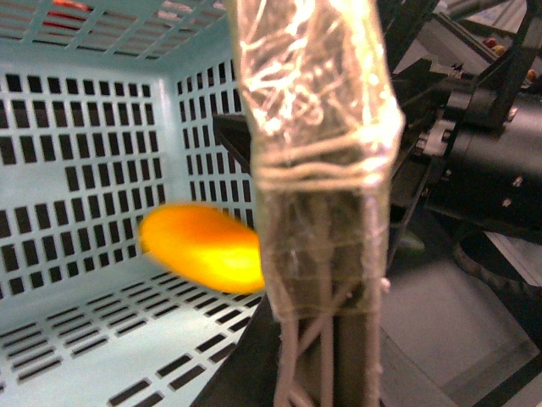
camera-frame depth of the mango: 25.6 centimetres.
